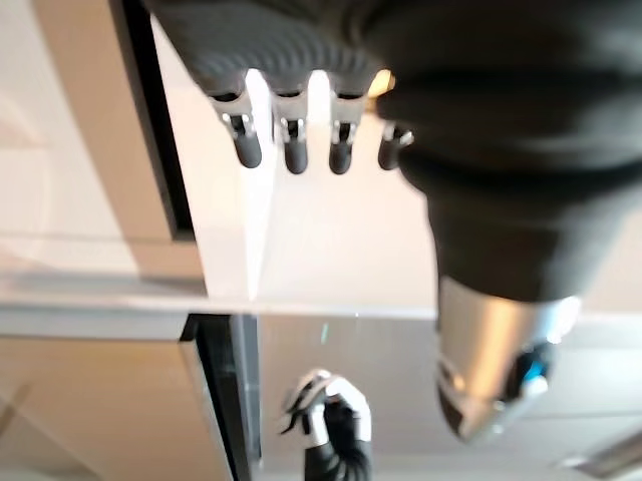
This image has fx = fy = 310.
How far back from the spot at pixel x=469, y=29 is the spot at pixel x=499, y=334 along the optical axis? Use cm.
2.9 cm.
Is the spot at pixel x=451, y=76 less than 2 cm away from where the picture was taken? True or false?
False.
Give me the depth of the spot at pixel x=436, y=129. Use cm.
5.8 cm.
